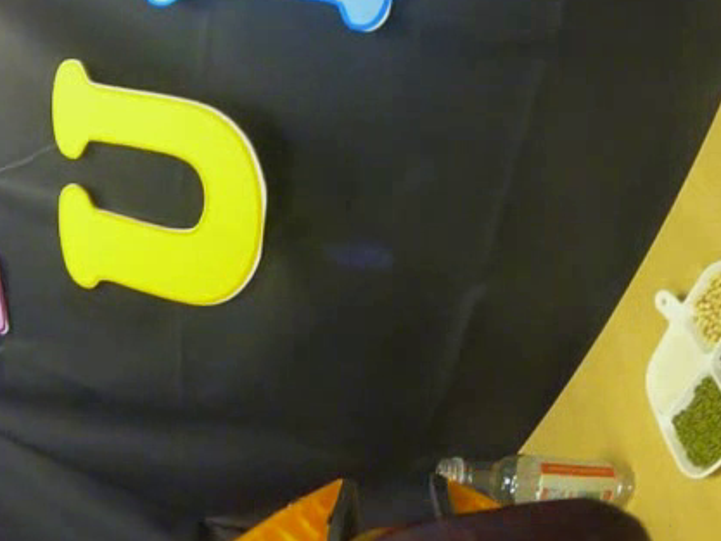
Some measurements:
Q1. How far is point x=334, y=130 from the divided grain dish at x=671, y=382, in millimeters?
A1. about 428 mm

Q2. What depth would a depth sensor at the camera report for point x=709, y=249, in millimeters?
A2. about 431 mm

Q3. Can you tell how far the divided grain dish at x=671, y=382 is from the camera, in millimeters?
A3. about 432 mm

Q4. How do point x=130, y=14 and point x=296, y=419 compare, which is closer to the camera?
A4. point x=130, y=14

